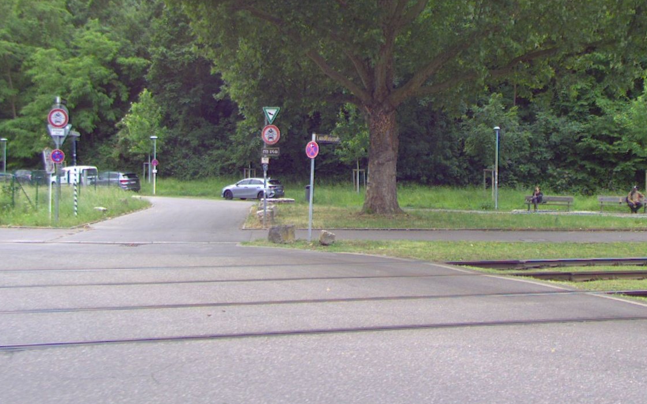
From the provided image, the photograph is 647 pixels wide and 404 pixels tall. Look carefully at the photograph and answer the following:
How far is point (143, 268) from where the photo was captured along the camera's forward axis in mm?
8968

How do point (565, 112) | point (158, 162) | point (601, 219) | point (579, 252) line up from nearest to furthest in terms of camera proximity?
point (579, 252)
point (601, 219)
point (565, 112)
point (158, 162)

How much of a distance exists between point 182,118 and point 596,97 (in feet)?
103

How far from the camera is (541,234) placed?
16725 millimetres

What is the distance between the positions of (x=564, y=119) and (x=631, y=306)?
35341 millimetres

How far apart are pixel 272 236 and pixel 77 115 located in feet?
133

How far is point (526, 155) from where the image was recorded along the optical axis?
132 ft

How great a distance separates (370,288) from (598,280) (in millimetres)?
4102

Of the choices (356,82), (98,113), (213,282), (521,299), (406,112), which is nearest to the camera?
(521,299)

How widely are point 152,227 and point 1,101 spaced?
51232mm

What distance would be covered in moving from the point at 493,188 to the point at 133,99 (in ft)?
89.8

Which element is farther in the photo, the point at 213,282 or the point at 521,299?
the point at 213,282

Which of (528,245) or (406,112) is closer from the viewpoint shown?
(528,245)

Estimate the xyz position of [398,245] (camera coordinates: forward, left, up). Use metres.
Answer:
(12.76, -1.66, -0.93)

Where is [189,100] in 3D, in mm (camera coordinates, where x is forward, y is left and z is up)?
(47818, 11425, 8310)

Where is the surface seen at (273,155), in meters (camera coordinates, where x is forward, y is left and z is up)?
(45.91, 4.07, 3.61)

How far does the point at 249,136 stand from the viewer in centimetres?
3890

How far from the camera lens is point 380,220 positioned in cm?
1883

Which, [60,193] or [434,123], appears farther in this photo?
[434,123]

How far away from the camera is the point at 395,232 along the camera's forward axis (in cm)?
1598

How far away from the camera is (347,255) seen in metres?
11.0

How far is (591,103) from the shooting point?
40.1 metres

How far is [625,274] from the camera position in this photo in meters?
10.2
